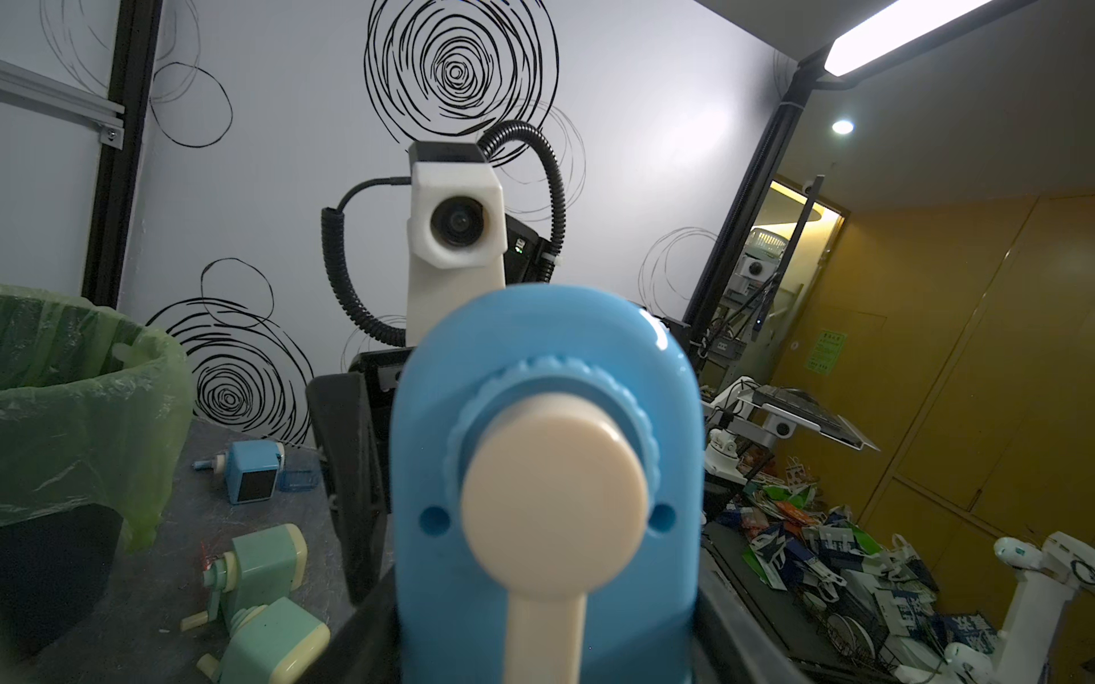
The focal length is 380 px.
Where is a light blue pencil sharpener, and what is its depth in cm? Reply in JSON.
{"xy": [549, 419], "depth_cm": 5.8}
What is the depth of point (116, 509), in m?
0.320
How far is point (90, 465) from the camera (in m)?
0.290
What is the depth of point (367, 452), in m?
0.140
